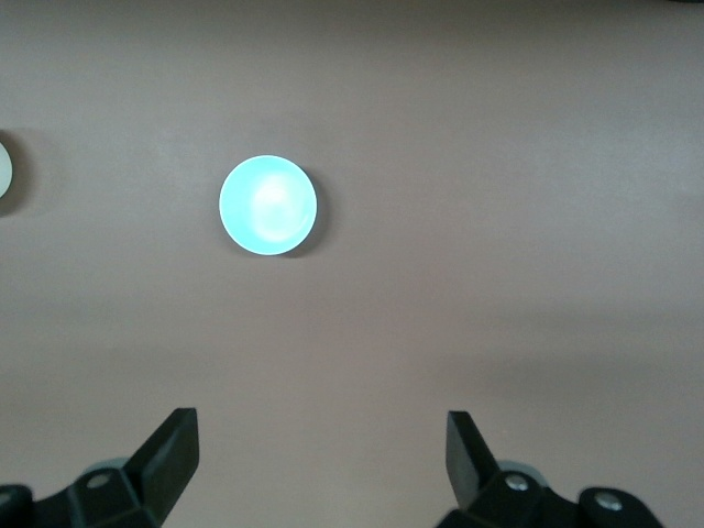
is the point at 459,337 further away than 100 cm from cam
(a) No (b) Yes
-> a
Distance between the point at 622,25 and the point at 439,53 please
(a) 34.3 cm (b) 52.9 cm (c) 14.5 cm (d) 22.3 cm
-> d
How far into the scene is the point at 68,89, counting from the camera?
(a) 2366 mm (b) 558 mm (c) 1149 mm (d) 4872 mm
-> b
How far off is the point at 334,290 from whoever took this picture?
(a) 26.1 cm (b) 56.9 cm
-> b
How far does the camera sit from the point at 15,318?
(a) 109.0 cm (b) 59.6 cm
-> b
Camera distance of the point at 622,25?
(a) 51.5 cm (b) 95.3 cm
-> a
